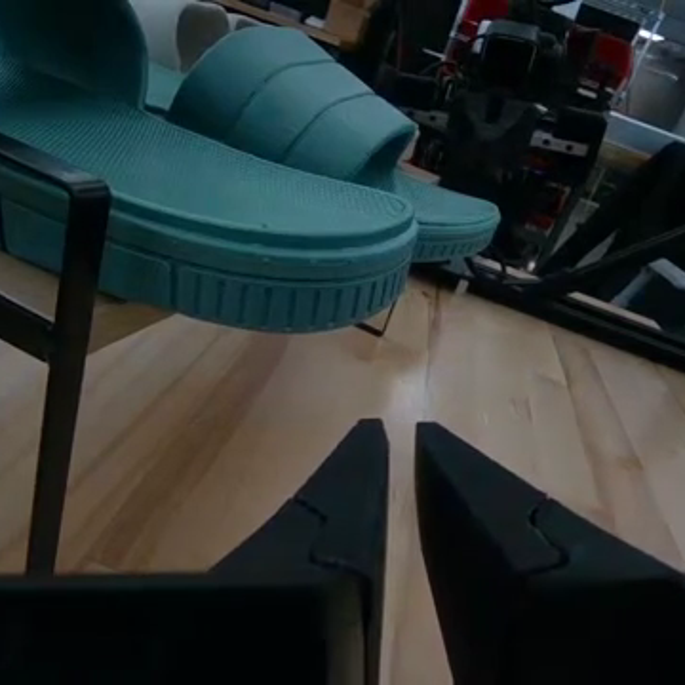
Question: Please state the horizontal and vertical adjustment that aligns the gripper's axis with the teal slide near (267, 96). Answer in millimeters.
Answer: You'd move 42 mm to the left and 66 mm up.

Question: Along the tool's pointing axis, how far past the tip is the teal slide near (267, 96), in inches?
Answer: About 6.7 in.

